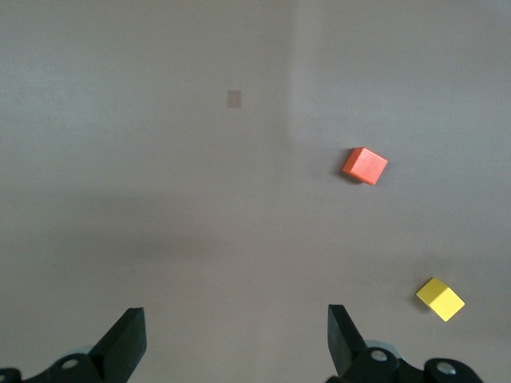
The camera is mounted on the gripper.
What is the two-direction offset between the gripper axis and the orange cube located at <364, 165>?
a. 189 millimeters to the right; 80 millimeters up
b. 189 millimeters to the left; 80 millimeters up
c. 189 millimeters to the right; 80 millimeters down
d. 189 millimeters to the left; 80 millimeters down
a
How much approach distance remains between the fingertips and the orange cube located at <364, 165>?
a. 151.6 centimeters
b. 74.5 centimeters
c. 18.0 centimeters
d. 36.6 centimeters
d
